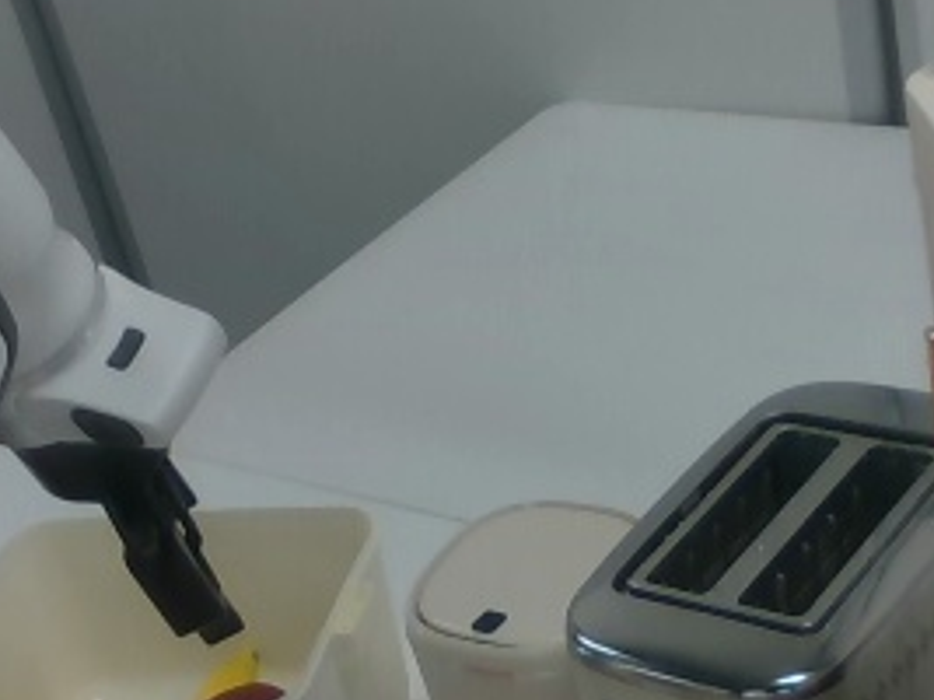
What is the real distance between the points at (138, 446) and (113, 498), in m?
0.030
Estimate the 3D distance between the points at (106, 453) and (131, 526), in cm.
4.8
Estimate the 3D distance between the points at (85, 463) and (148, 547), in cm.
4.9
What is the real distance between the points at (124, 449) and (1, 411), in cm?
6.8
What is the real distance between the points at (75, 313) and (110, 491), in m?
0.104
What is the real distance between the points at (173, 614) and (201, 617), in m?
0.015
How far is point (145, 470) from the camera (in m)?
0.995
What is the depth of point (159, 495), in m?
1.021
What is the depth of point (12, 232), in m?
0.875
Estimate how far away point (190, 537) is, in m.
1.032
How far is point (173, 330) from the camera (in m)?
0.929
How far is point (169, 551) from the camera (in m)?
0.989
